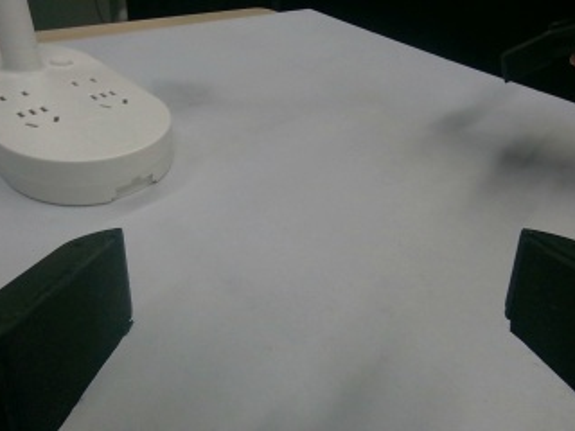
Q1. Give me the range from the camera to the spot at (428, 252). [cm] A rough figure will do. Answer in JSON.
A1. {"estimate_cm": 23}

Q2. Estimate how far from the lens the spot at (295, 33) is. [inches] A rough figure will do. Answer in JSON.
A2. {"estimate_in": 20}

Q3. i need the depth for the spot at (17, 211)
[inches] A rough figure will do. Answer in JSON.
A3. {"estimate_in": 8}

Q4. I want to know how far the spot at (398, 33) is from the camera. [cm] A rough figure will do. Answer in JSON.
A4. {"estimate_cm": 66}

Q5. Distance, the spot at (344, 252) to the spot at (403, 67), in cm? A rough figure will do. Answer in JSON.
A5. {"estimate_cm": 35}

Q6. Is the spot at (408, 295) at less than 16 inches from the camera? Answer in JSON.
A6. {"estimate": true}

